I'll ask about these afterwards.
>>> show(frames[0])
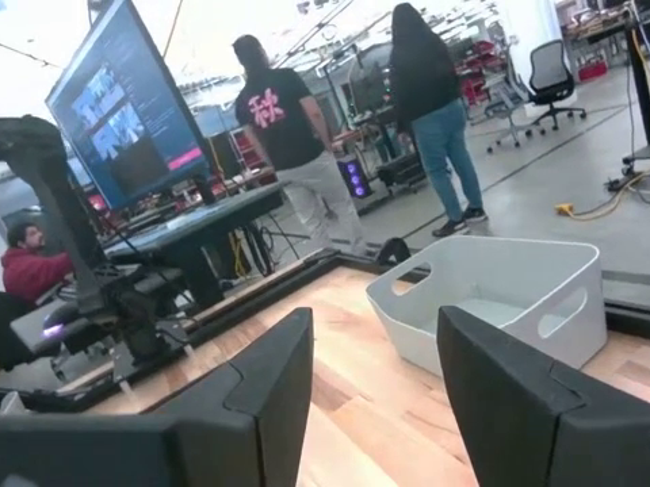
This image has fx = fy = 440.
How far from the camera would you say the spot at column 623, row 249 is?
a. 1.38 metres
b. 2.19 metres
b.
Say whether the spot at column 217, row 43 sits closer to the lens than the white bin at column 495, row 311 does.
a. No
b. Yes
a.
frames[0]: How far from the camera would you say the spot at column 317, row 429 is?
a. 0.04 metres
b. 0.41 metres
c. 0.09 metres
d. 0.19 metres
b.
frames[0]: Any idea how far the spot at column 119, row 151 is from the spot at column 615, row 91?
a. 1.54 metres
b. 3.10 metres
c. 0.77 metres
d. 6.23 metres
d.
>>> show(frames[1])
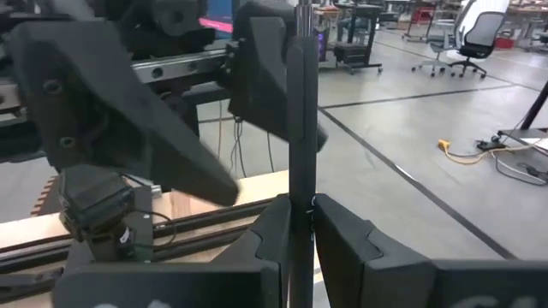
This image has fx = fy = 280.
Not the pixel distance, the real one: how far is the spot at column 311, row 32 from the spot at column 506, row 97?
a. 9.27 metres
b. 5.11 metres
b.
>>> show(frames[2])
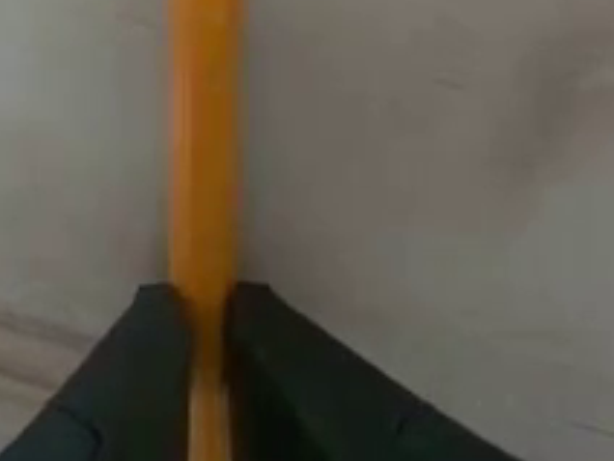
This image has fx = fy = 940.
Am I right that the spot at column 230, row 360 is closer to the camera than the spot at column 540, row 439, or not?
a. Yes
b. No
a.
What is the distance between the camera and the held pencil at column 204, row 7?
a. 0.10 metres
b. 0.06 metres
a.
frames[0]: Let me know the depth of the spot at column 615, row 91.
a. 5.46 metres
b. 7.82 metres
a.
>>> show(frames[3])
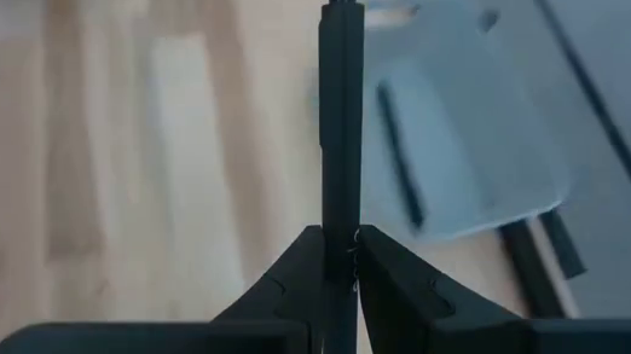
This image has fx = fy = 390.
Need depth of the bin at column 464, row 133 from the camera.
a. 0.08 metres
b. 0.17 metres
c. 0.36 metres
c.
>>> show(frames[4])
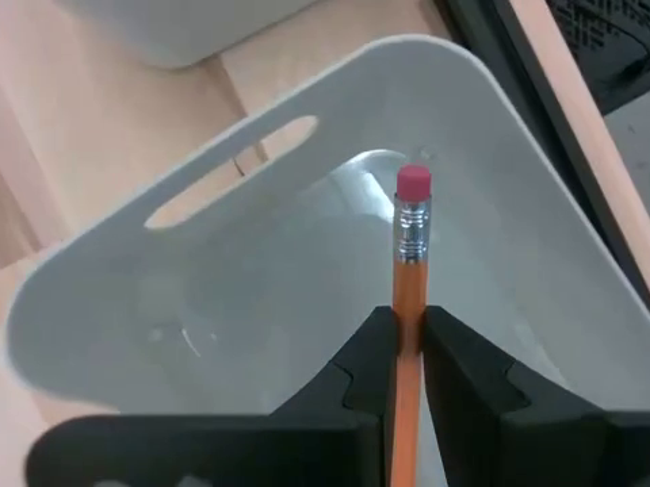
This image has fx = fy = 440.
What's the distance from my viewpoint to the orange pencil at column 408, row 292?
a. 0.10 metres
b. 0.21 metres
a.
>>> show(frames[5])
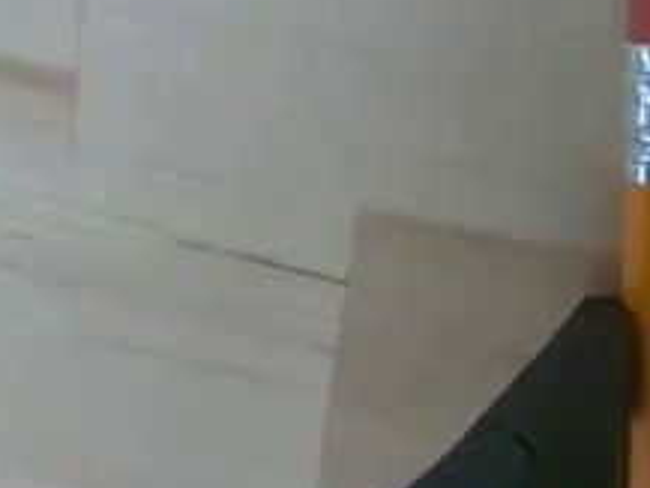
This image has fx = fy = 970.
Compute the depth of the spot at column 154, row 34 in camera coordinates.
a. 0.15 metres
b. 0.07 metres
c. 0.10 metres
c.
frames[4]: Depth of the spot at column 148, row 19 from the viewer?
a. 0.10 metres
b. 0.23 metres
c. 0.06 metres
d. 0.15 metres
d.
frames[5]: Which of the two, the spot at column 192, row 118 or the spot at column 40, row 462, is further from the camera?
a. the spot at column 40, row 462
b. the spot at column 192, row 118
a.
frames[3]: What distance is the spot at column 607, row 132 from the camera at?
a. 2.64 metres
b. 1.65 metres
b.
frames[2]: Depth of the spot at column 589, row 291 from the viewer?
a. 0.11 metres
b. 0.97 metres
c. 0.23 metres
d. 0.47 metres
a.
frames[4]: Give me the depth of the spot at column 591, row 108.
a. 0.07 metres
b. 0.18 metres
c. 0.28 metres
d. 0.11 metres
b.
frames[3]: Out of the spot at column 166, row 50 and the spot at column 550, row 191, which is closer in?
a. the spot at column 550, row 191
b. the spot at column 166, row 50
a.
